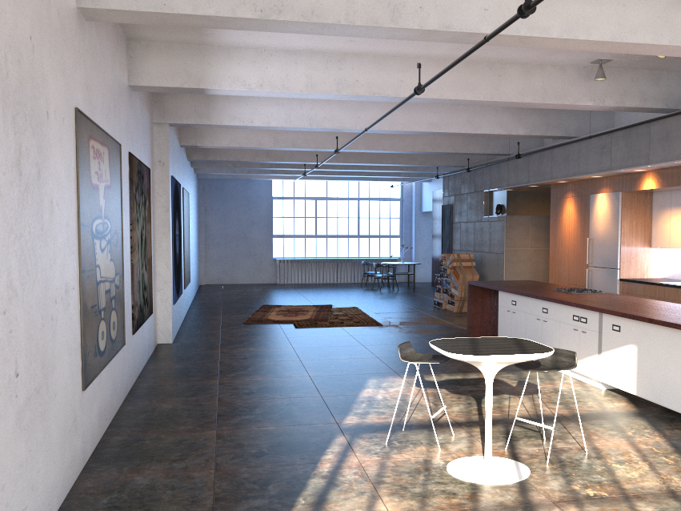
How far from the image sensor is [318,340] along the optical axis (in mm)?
11644

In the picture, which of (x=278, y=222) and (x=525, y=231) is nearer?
(x=525, y=231)

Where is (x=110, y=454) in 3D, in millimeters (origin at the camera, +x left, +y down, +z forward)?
(1839, 1598, 5738)

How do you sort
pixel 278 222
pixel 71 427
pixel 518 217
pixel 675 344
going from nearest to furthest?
pixel 71 427, pixel 675 344, pixel 518 217, pixel 278 222

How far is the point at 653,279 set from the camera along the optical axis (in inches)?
437

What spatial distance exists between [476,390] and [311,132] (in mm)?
8015

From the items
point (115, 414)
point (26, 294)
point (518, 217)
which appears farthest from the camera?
point (518, 217)

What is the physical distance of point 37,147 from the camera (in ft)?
14.0

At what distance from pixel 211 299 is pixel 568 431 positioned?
44.7 feet

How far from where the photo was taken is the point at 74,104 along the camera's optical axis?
17.5 feet

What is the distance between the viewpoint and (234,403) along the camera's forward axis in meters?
7.41

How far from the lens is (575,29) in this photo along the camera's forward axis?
20.2 ft

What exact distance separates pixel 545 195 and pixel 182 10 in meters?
11.0

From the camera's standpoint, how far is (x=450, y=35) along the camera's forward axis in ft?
20.0

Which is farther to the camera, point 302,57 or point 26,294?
point 302,57

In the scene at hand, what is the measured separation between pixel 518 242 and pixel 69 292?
37.1 ft

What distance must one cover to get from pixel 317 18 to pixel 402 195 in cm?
1978

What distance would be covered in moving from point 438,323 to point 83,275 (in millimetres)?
9113

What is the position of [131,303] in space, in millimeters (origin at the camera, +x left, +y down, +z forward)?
(2419, 566, 8349)

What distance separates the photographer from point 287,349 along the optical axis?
10.8 metres

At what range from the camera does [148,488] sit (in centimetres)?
497

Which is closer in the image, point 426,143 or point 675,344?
point 675,344

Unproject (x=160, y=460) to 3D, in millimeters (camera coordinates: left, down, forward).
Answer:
(1402, 1604, 5559)
